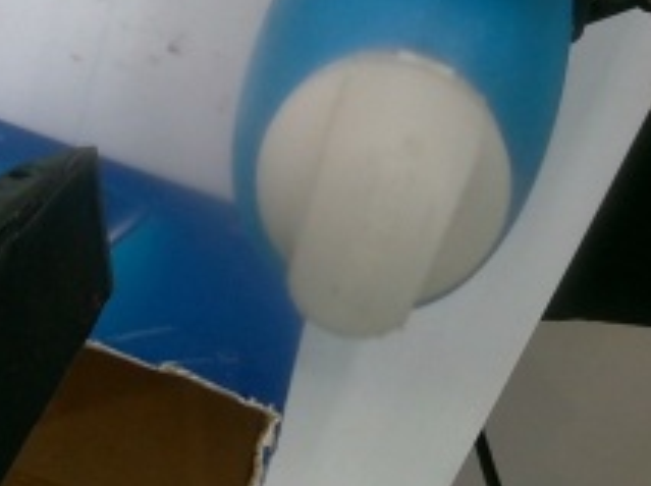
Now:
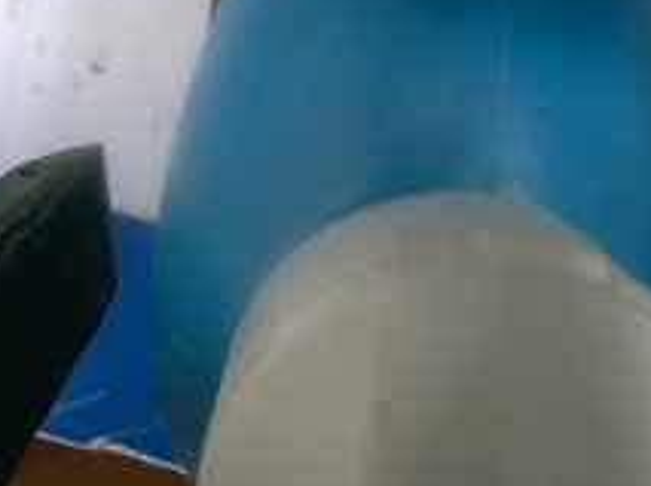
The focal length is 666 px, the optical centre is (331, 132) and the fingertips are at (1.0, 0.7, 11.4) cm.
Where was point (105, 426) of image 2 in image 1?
[173, 352]
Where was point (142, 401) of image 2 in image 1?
[203, 338]
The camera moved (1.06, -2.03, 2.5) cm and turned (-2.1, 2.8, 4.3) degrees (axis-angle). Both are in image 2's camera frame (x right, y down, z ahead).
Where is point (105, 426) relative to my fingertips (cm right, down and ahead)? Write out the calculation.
Same point in image 1: (173, 352)
Lens distortion: small
Corrected for the turn = (173, 352) rotated by (2.1, -2.8, -4.3) degrees = (156, 340)
Shift in y = 340 - 426 = -86 px
Pixels from centre = 340 - 132 = 208 px
Depth = (focal length * move down - pixels from centre * move ahead) / shift = (666 * (-2.03) - 208 * 2.5) / (-86) = (-1351.98 - 520) / (-86) = -1871.98 / (-86) = 21.8 cm
Right of the camera = (x - centre x) * depth / focal length = (105 - 331) * 21.8 / 666 = -7.4 cm
Down from the camera = (y - centre y) * depth / focal length = (426 - 132) * 21.8 / 666 = 9.6 cm
From the fingertips = (right, down, depth) - fingertips = (-7.4, 9.6, 21.8) - (1.0, 0.7, 11.4) = (-8.4, 8.9, 10.4) cm
If I closed now, would that point be between the fingertips? no
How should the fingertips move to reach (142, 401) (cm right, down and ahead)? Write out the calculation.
Same point in image 1: (203, 338)
Lens distortion: small
Corrected for the turn = (203, 338) rotated by (2.1, -2.8, -4.3) degrees = (185, 324)
Shift in y = 324 - 401 = -77 px
Pixels from centre = 324 - 132 = 192 px
Depth = (focal length * move down - pixels from centre * move ahead) / shift = (666 * (-2.03) - 192 * 2.5) / (-77) = (-1351.98 - 480) / (-77) = -1831.98 / (-77) = 23.8 cm
Right of the camera = (x - centre x) * depth / focal length = (142 - 331) * 23.8 / 666 = -6.8 cm
Down from the camera = (y - centre y) * depth / focal length = (401 - 132) * 23.8 / 666 = 9.6 cm
From the fingertips = (right, down, depth) - fingertips = (-6.8, 9.6, 23.8) - (1.0, 0.7, 11.4) = (-7.8, 8.9, 12.4) cm
If I closed now, would that point be between the fingertips? no
